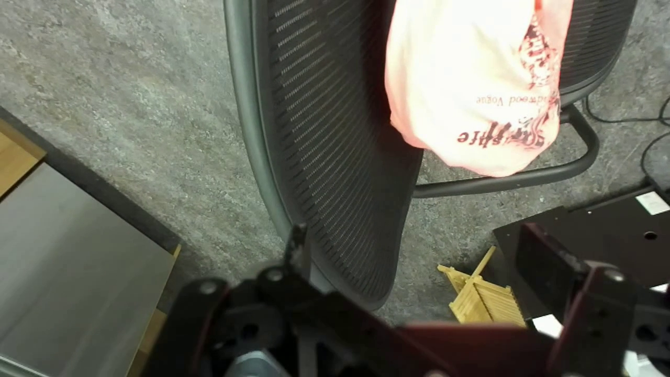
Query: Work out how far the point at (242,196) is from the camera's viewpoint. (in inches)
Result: 64.7 in.
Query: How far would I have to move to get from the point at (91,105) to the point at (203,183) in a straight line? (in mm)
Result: 480 mm.
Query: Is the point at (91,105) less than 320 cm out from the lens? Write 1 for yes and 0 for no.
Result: 1
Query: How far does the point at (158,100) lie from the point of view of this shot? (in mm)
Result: 1366 mm.
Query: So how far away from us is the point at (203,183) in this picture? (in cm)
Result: 159.6 cm.
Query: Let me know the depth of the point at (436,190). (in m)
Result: 0.669 m.
